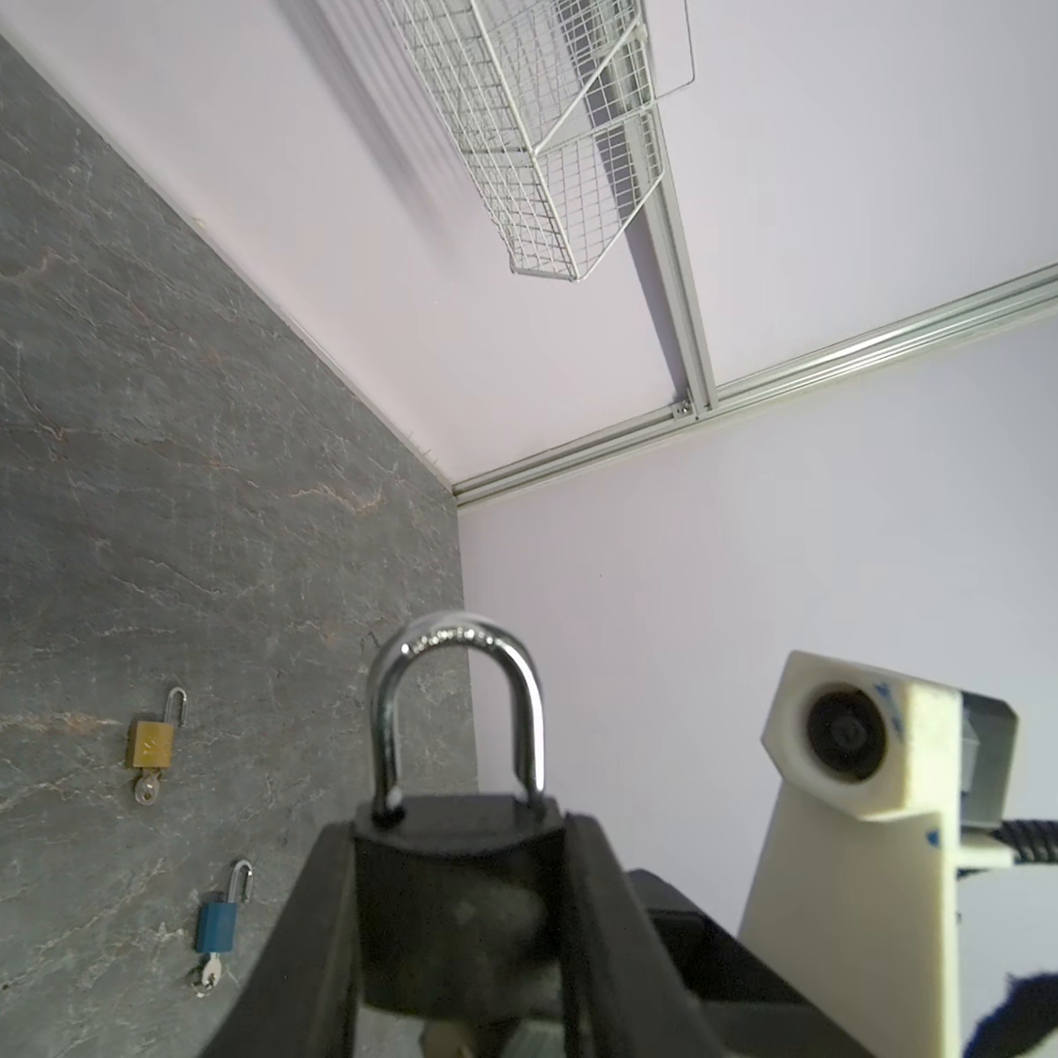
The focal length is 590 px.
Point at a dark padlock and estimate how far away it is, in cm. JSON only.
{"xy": [457, 861], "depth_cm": 8.1}
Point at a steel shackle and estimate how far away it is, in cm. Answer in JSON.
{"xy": [392, 663], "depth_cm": 9.0}
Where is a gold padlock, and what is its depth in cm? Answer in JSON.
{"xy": [151, 733], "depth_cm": 35.9}
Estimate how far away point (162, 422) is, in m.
0.445
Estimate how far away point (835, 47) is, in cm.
47.5
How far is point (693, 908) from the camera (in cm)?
15.0
